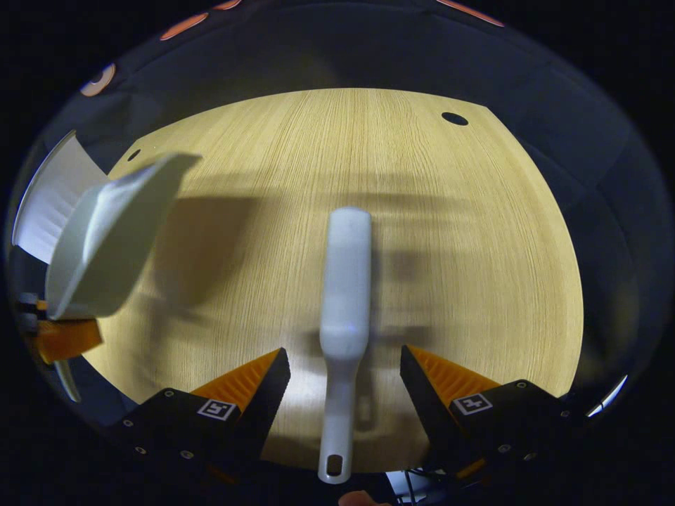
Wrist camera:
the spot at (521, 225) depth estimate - 0.20 meters
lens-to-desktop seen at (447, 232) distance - 0.20 meters
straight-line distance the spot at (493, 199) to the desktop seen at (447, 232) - 0.09 meters
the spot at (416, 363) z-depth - 0.11 meters
